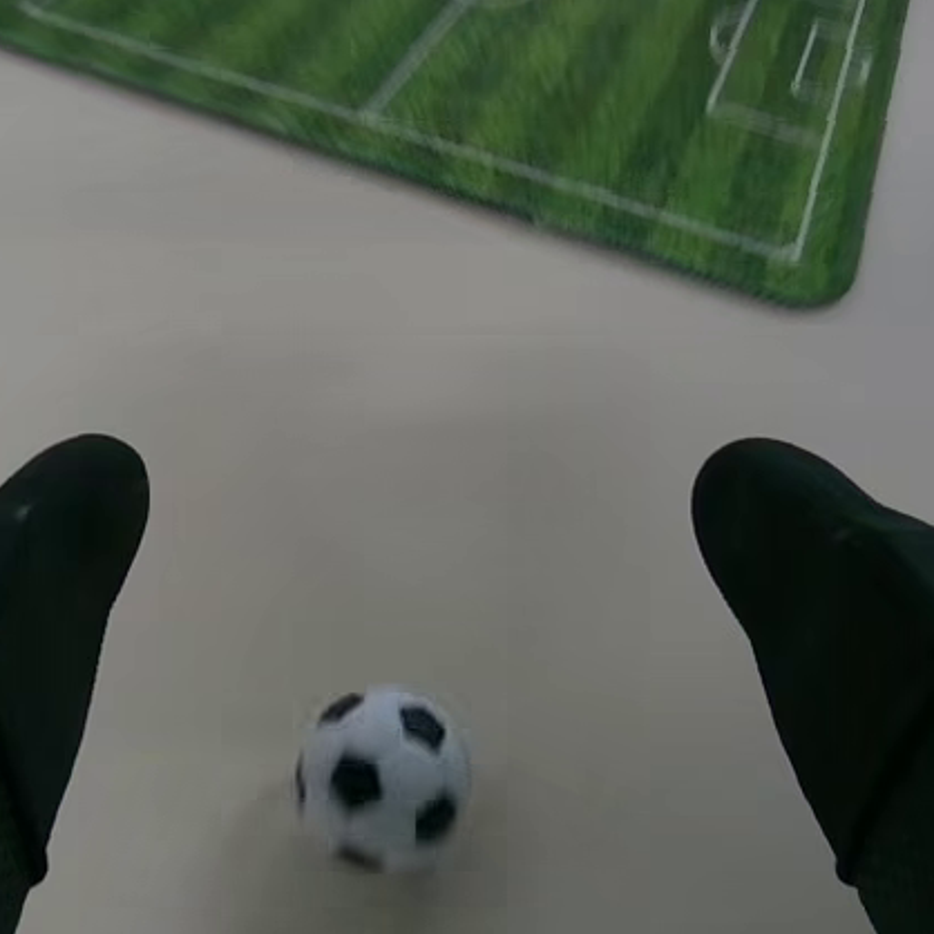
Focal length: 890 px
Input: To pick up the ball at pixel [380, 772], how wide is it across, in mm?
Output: 21
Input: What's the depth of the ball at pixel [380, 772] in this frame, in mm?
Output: 107
